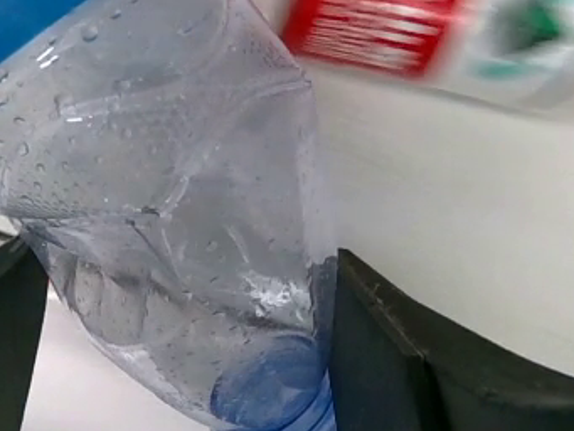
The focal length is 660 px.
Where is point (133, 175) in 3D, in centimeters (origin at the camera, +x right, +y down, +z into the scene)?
(-2.3, -0.6, 9.7)

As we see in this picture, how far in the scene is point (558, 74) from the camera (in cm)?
22.0

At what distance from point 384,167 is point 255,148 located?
172 millimetres

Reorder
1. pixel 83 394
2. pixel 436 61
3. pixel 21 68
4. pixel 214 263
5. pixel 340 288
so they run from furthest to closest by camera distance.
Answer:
pixel 83 394 > pixel 436 61 > pixel 340 288 > pixel 214 263 > pixel 21 68

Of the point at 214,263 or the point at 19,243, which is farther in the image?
the point at 19,243

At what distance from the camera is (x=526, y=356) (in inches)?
12.34

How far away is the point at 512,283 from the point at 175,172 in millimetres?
234

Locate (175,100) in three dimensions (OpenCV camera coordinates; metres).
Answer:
(-0.017, -0.017, 0.097)

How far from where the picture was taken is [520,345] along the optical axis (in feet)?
1.021

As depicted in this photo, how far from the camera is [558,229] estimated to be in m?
0.296

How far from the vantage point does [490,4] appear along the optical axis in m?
0.197

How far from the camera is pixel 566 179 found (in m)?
0.290

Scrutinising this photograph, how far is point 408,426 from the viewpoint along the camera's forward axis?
0.282ft

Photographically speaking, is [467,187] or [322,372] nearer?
[322,372]

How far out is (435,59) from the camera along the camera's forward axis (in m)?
0.204

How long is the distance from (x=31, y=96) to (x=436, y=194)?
215 millimetres

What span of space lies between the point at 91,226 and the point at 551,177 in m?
0.235

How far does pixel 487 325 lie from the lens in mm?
305

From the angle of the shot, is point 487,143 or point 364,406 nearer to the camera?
point 364,406

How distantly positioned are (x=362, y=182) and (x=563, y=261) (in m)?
0.099

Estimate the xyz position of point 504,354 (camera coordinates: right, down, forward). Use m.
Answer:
(0.028, 0.018, 0.091)

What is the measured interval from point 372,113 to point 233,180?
16.8 centimetres

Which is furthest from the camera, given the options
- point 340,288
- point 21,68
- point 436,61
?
point 436,61
